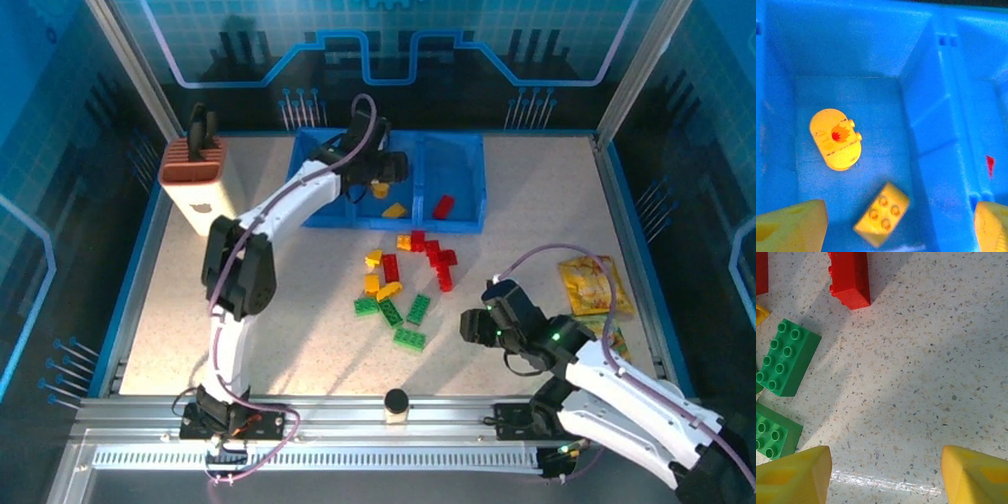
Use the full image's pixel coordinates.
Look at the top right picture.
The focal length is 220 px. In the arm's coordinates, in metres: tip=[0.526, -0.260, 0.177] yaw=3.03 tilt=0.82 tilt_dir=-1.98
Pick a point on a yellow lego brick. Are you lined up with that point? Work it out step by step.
Yellow lego brick: at (882, 214)
Where the gripper would land if lowered vertically: (859, 204)
Offset right in the image: about 0.021 m
Offset up in the image: about -0.009 m
Image right, in the arm's axes = (cos(yaw), sin(yaw)) = (cos(3.03), sin(3.03)) = (-0.994, 0.111)
Image up, in the arm's axes = (-sin(yaw), cos(yaw)) = (-0.111, -0.994)
Move = offset right * image right + offset up * image up = 0.021 * (-0.994, 0.111) + (-0.009) * (-0.111, -0.994) = (-0.020, 0.011) m
New position = tip + move = (0.526, -0.260) + (-0.020, 0.011) = (0.506, -0.249) m
Length of the move = sqrt((-0.020)^2 + 0.011^2) = 0.023 m
Lined up (within 0.02 m)? 0.023 >= 0.02, so no
